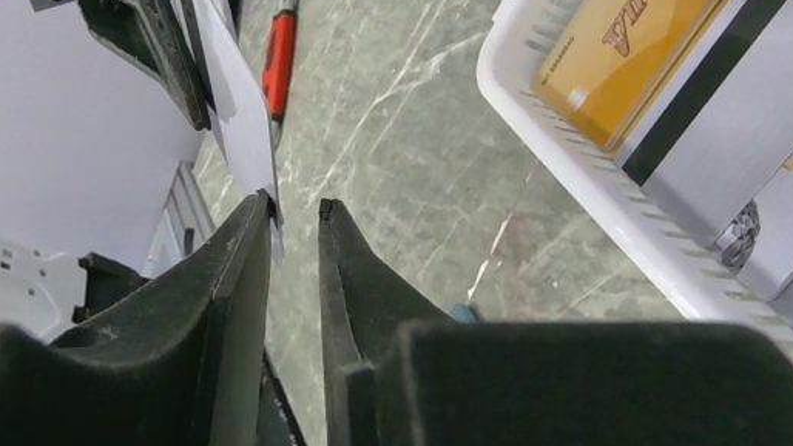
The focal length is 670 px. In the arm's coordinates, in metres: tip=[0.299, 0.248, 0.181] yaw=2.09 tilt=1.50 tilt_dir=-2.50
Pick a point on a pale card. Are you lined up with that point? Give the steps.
Pale card: at (233, 90)
Going straight down, the gripper lands at: (666, 298)
Gap right in the image ≈ -0.012 m
Gap up in the image ≈ 0.036 m
Image right, in the arm's axes = (cos(yaw), sin(yaw)) = (cos(2.09), sin(2.09)) = (-0.496, 0.868)
Image up, in the arm's axes = (-sin(yaw), cos(yaw)) = (-0.868, -0.496)
Move = gap right × image right + gap up × image up = -0.012 × (-0.496, 0.868) + 0.036 × (-0.868, -0.496) = (-0.025, -0.028) m
Target = tip + move = (0.299, 0.248) + (-0.025, -0.028) = (0.274, 0.220) m
Distance to move = √((-0.025)² + (-0.028)²) = 0.038 m
Lined up (within 0.02 m)? 0.038 ≥ 0.02, so no
